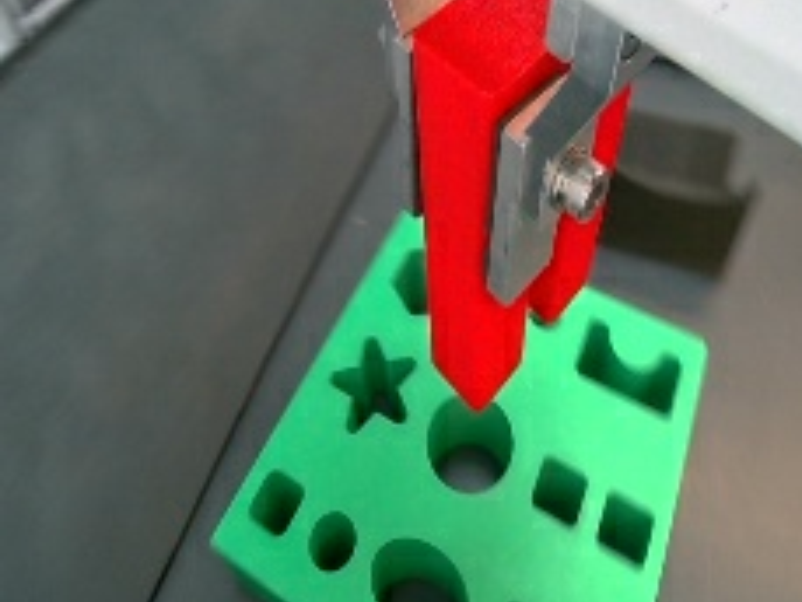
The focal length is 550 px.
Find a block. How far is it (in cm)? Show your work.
Pixel: (495, 572)
Opposite edges: (284, 409), (656, 582)
Apparent size = √((656 - 284)² + (582 - 409)²) = 410 px
Real size ≈ 22.9 cm
Distance = focal length · real size / apparent size = 550 · 22.9 / 410 = 30.7 cm
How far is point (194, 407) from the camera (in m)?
0.377
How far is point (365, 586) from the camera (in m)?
0.294
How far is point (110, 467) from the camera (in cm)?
33.5
